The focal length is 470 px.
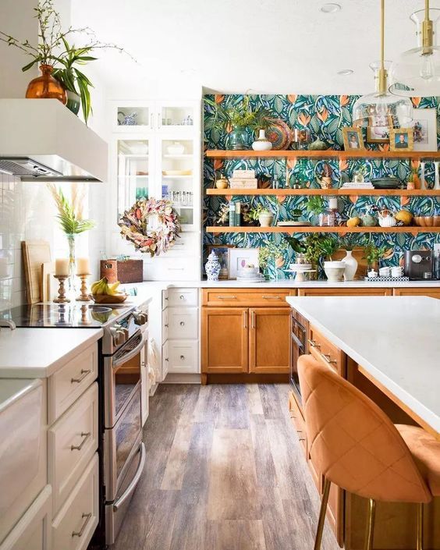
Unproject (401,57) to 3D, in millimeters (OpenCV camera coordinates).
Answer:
(552, -663, 1436)

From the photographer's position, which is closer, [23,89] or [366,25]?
[23,89]

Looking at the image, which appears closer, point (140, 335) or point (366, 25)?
point (140, 335)

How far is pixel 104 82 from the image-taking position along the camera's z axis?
14.5ft

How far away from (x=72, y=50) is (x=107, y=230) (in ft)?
7.92

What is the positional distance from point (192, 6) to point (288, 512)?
120 inches

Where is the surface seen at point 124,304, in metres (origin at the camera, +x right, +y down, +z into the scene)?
(-0.53, 0.17, 2.63)

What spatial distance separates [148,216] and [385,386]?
140 inches

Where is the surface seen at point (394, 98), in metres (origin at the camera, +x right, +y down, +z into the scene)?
(0.65, -0.66, 1.75)

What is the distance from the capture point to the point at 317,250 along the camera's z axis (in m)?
4.80

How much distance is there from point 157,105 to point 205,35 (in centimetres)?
121

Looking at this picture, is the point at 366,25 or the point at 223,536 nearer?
the point at 223,536

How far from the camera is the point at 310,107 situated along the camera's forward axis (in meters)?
4.92

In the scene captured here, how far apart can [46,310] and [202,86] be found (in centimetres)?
305

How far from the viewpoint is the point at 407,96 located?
1.62m

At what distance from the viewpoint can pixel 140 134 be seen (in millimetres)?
4570

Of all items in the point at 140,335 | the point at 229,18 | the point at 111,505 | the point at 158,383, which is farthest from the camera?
the point at 158,383

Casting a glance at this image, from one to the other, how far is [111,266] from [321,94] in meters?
2.76

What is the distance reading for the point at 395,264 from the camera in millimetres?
4930

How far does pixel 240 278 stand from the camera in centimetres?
452

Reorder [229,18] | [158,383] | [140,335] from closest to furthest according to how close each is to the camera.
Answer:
[140,335], [229,18], [158,383]

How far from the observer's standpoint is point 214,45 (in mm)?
3656

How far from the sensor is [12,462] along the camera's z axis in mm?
1113
